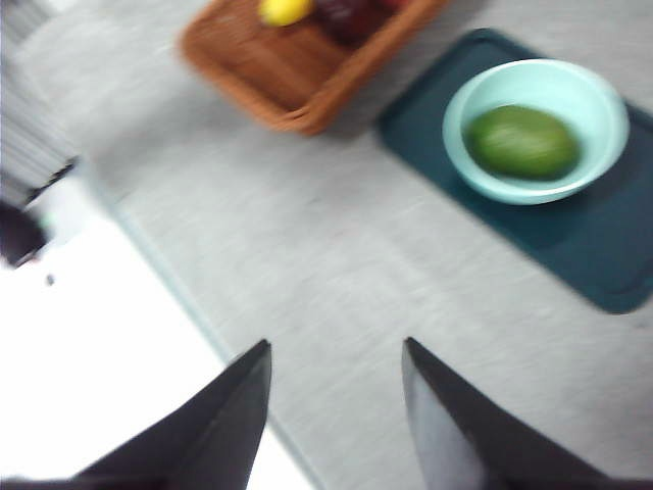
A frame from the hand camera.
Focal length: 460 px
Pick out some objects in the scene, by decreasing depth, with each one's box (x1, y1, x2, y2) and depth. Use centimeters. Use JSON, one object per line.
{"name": "brown basket", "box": [181, 0, 447, 135], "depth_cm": 48.7}
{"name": "dark teal tray", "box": [379, 30, 653, 312], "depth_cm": 36.0}
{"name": "light blue bowl", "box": [443, 59, 630, 205], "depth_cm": 35.4}
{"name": "green avocado", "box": [465, 105, 581, 180], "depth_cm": 35.3}

